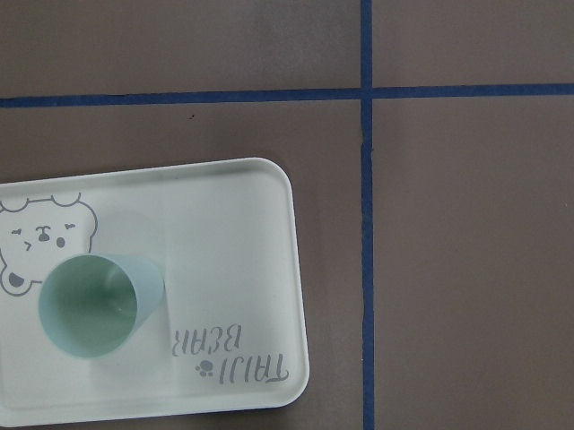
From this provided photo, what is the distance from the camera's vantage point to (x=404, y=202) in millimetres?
372

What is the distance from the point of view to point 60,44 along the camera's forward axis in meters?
0.38

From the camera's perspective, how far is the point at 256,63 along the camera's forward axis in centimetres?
37.7

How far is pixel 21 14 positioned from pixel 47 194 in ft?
0.56

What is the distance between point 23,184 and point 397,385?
1.268ft

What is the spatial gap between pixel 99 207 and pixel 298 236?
18.5 cm

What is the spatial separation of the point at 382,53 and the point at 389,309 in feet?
0.76

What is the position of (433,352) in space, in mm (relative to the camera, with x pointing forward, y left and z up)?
(371, -130, -124)

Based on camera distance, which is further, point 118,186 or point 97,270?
point 118,186

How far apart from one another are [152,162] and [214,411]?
232mm

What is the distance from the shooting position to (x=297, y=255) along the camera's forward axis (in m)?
0.37

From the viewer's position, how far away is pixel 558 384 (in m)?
0.37

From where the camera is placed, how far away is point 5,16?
38.7 cm

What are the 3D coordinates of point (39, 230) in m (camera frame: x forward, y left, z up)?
(0.384, 0.230, -0.016)

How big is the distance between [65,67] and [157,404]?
12.69 inches

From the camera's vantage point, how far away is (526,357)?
36.8cm

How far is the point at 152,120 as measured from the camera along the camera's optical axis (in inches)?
14.99

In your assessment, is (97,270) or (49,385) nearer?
(97,270)

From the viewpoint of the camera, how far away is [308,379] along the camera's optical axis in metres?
0.37

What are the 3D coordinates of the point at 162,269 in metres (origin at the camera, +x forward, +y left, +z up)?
(0.380, 0.115, -0.051)
